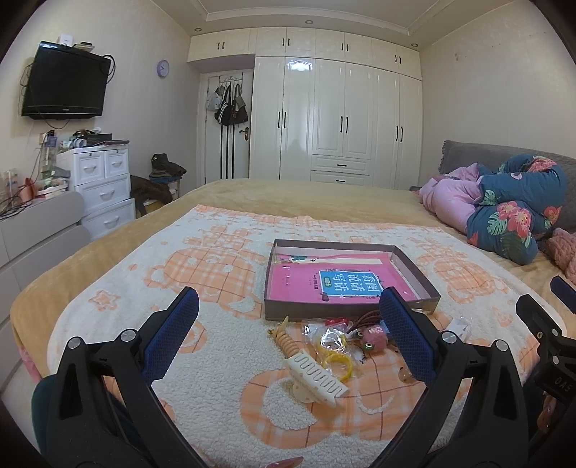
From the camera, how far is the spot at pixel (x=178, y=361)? 20.9 centimetres.
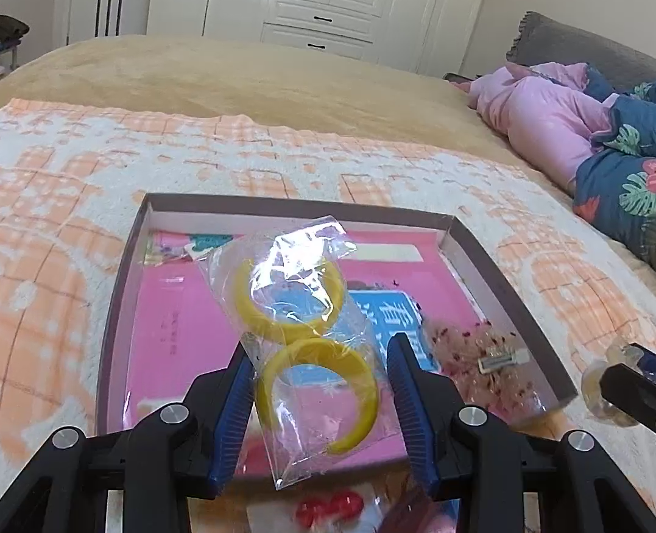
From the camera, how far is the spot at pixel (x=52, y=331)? 19.6 centimetres.
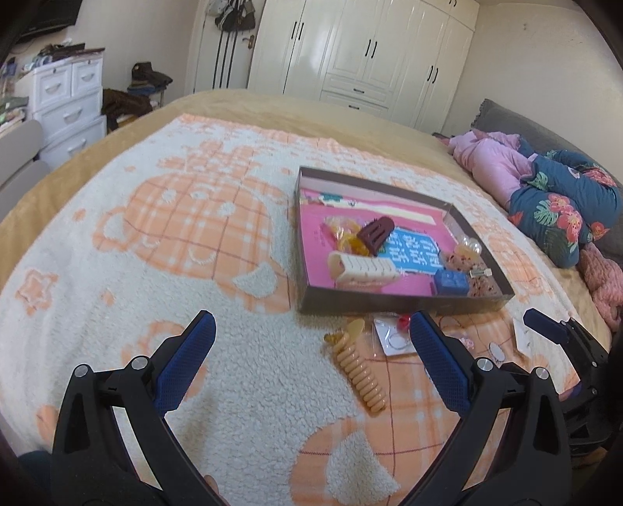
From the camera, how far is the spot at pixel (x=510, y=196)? 64.1 centimetres.
